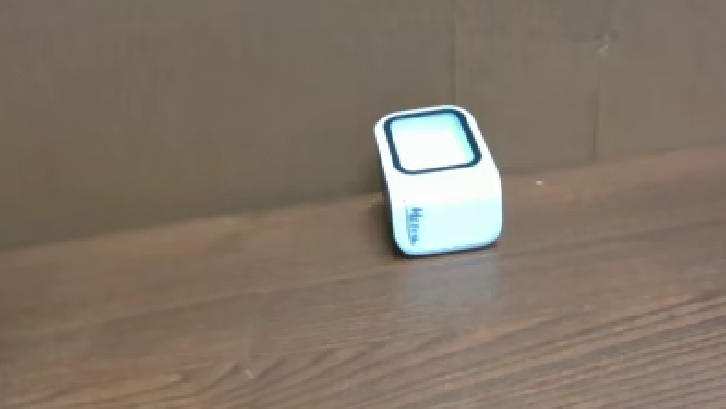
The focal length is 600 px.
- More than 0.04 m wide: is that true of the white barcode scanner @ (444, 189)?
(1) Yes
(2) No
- 1
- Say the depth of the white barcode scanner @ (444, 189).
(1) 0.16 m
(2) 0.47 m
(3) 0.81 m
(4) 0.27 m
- 2
